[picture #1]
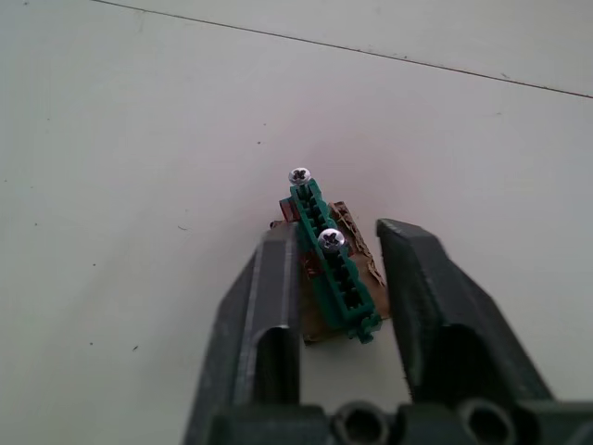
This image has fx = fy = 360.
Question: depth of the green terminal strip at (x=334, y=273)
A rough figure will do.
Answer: I'd estimate 10 cm.

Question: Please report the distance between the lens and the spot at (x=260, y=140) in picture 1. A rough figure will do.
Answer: About 13 cm.

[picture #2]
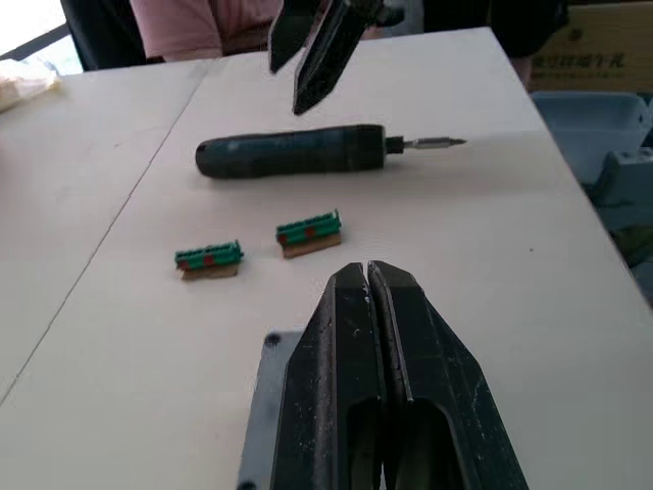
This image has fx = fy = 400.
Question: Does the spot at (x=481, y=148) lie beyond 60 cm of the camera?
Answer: no

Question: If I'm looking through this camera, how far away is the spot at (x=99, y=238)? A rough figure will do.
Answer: The spot at (x=99, y=238) sits about 34 cm away.

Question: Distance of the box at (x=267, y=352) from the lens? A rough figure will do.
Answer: Maybe 18 cm.

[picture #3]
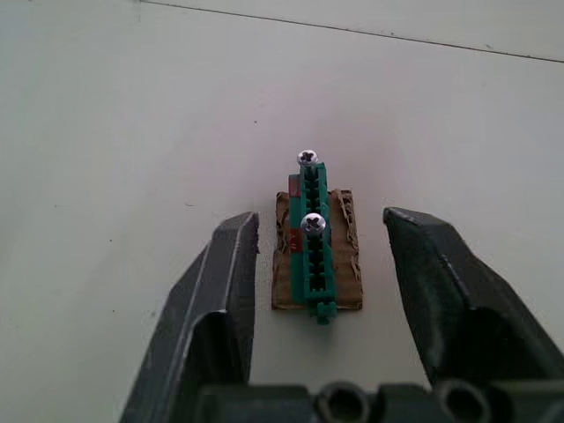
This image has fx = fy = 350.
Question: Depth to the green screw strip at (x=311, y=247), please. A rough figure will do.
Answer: Looks like 9 cm.

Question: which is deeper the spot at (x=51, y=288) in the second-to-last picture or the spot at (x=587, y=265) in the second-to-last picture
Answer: Probably the spot at (x=51, y=288) in the second-to-last picture.

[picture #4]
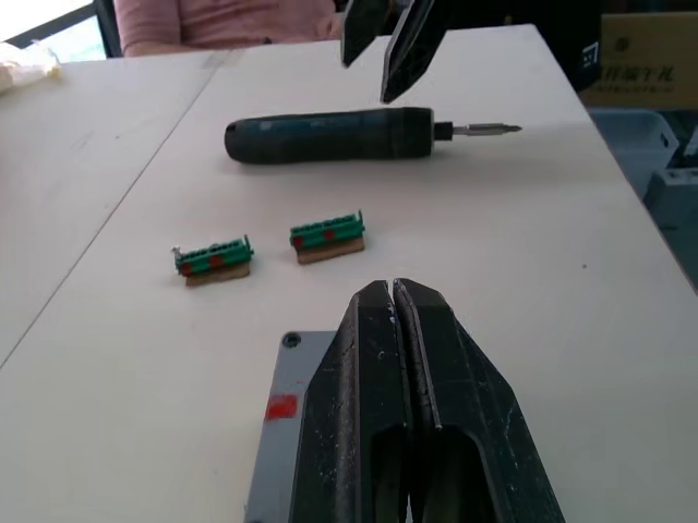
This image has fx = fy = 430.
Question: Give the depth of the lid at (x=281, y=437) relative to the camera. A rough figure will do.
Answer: 14 cm from the camera.

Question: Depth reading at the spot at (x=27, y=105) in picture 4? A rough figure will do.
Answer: 53 cm, roughly.

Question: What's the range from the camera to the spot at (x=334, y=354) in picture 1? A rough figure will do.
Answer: About 9 cm.

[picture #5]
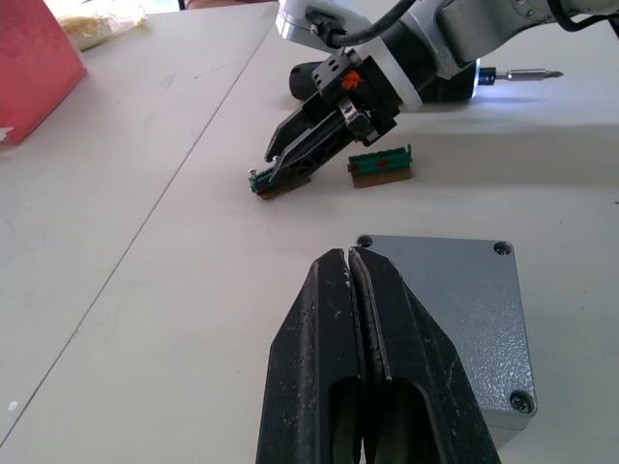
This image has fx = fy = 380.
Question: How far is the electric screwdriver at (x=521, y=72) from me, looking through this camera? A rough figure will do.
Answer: Around 33 cm.

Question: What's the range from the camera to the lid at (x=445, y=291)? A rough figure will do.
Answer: Approximately 15 cm.

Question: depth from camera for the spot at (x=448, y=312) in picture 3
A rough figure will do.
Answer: Its depth is about 6 cm.

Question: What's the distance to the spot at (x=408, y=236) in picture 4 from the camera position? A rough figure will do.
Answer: I'd estimate 29 cm.

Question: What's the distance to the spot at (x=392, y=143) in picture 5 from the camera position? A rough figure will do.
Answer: The camera is 32 cm from the spot at (x=392, y=143) in picture 5.

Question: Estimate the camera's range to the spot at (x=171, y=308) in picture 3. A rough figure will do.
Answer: Somewhere near 6 cm.

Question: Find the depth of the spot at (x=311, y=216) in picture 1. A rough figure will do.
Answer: I'd say 10 cm.

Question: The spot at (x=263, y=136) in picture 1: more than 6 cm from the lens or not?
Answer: yes

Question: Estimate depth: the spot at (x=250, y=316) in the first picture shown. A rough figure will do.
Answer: It's roughly 6 cm from the lens.

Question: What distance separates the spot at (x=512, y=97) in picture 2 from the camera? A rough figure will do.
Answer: 41 cm or so.

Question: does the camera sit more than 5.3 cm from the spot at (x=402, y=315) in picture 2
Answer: yes

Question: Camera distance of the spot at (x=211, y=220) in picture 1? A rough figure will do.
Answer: It's roughly 11 cm from the lens.

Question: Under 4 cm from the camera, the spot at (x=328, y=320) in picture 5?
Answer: no

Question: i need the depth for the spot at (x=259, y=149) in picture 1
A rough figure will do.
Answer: That's 13 cm.

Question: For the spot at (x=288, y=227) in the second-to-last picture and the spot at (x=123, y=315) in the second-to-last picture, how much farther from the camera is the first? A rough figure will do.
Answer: Close to 4 cm.

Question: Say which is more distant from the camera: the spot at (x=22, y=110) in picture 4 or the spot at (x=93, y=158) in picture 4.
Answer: The farther one is the spot at (x=22, y=110) in picture 4.

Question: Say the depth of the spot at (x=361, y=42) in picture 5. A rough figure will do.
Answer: 23 cm.

